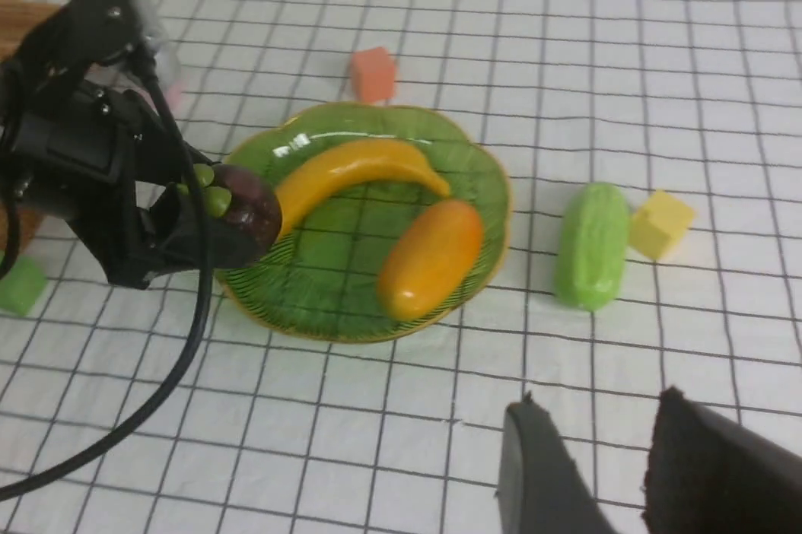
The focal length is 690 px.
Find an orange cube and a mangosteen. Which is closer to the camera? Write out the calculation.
Orange cube: pixel (373, 74), depth ≈ 66.0 cm
Mangosteen: pixel (247, 214), depth ≈ 41.3 cm
Comparison: 41.3 < 66.0
Answer: mangosteen
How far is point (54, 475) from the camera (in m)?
0.484
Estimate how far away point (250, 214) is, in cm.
41.5
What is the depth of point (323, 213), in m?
0.613
